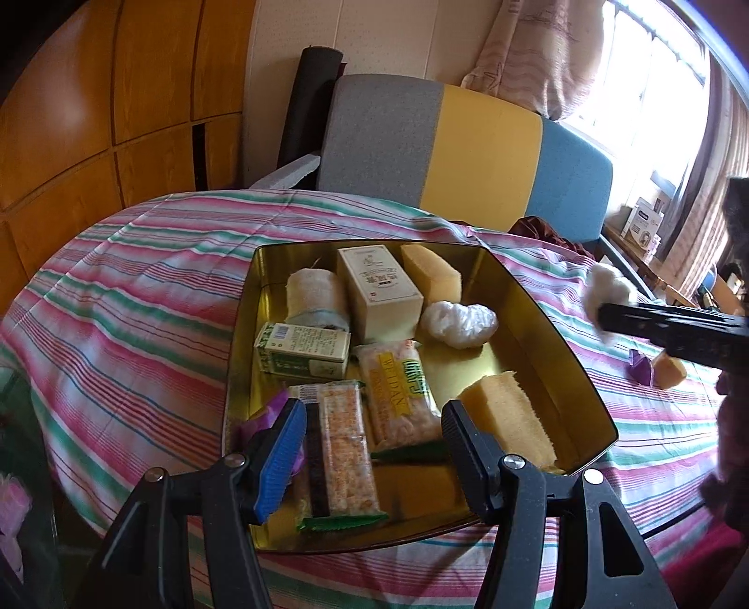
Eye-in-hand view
Can the hand, opened 2 centimeters, get around the white crinkled plastic wad seen at x=461, y=326? True or false?
false
Which is nearest the camera out of the white crinkled plastic wad seen at x=461, y=326 and the tray seen at x=422, y=500?
tray
So which is further, the yellow sponge seen at x=433, y=276 or the box seen at x=386, y=301?
yellow sponge
Estimate the distance that separates the white crinkled plastic wad seen at x=461, y=326 and the box seen at x=386, y=301. In centimeters, please.
7.7
